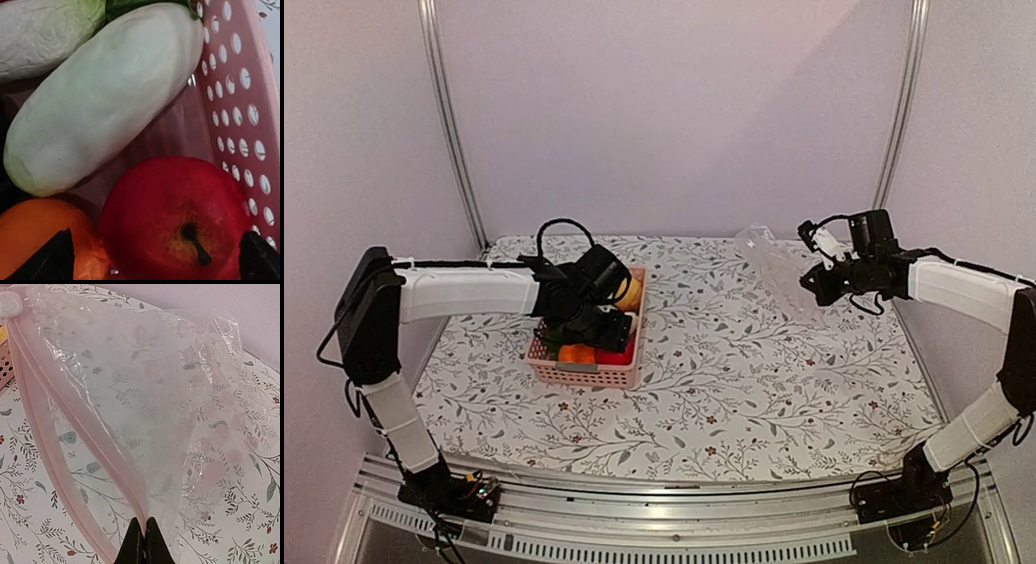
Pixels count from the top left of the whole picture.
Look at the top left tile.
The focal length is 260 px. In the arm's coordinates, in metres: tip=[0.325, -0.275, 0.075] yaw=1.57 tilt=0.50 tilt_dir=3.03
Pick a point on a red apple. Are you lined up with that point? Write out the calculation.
Red apple: pixel (174, 224)
Where the gripper would land: (156, 239)
Offset right in the image ≈ 0.008 m
Offset up in the image ≈ 0.006 m
Image right, in the arm's axes = (cos(yaw), sin(yaw)) = (cos(1.57), sin(1.57)) = (0.001, 1.000)
Image up, in the arm's axes = (-sin(yaw), cos(yaw)) = (-1.000, 0.001)
Move = offset right × image right + offset up × image up = 0.008 × (0.001, 1.000) + 0.006 × (-1.000, 0.001) = (-0.006, 0.008) m
Goal = tip + move = (0.325, -0.275) + (-0.006, 0.008) = (0.319, -0.267) m
Length of the move = √((-0.006)² + 0.008²) = 0.010 m
Lined up (within 0.02 m)? 0.010 < 0.02, so yes
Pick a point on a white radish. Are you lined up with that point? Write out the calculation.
White radish: pixel (105, 101)
Where the gripper would land: (156, 239)
Offset right in the image ≈ -0.022 m
Offset up in the image ≈ 0.058 m
Image right, in the arm's axes = (cos(yaw), sin(yaw)) = (cos(1.57), sin(1.57)) = (0.001, 1.000)
Image up, in the arm's axes = (-sin(yaw), cos(yaw)) = (-1.000, 0.001)
Move = offset right × image right + offset up × image up = -0.022 × (0.001, 1.000) + 0.058 × (-1.000, 0.001) = (-0.058, -0.022) m
Goal = tip + move = (0.325, -0.275) + (-0.058, -0.022) = (0.267, -0.297) m
Length of the move = √((-0.058)² + (-0.022)²) = 0.062 m
Lined up (within 0.02 m)? 0.062 ≥ 0.02, so no
